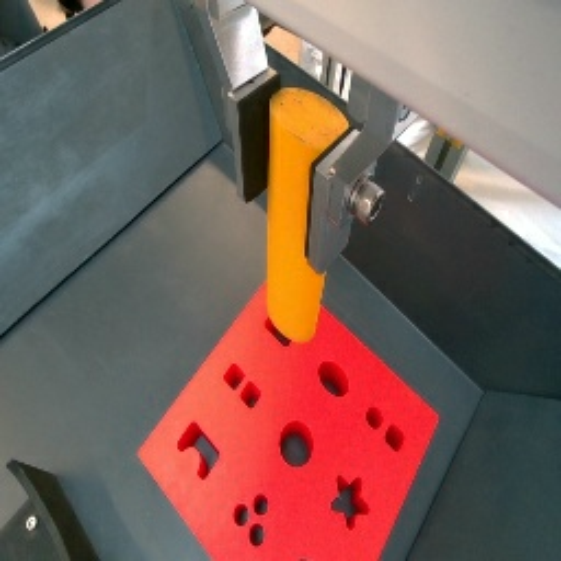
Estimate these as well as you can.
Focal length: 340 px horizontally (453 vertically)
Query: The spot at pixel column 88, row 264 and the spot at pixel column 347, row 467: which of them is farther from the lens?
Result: The spot at pixel column 88, row 264
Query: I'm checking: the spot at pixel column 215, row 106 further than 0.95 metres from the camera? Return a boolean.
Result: False
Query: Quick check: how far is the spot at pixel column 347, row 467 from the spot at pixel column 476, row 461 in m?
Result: Roughly 0.153 metres
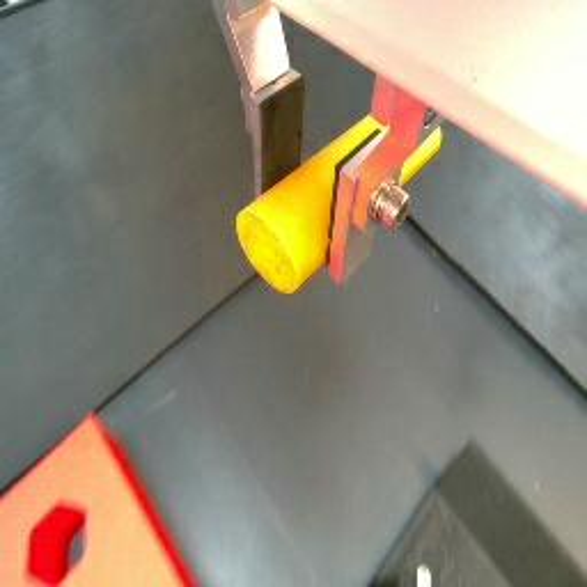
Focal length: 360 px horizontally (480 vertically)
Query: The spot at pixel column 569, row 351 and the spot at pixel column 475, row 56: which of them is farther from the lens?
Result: The spot at pixel column 569, row 351
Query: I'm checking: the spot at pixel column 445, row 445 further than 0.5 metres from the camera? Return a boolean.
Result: False
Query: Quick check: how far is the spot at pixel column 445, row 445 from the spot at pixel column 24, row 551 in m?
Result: Roughly 0.300 metres
